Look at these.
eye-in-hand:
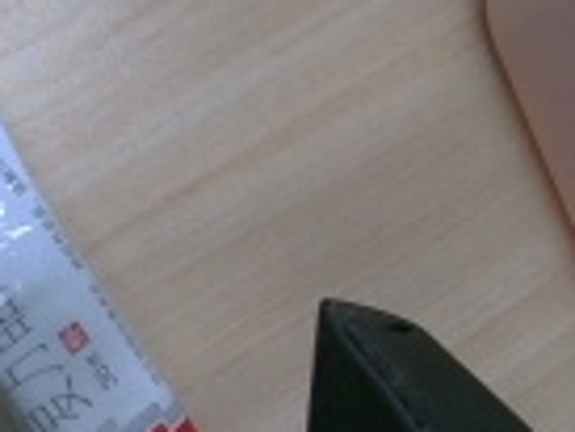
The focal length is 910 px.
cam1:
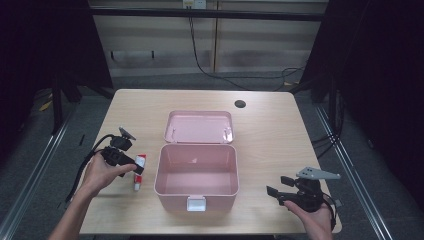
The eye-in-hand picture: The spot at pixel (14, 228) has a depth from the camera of twelve centimetres.
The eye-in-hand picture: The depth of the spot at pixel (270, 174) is fifteen centimetres.
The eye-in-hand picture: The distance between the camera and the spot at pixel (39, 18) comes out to fourteen centimetres.
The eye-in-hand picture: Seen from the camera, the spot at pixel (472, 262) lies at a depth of seventeen centimetres.
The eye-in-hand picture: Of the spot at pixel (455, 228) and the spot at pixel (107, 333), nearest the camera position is the spot at pixel (107, 333).
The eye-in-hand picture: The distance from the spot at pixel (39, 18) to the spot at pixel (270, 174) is four centimetres.
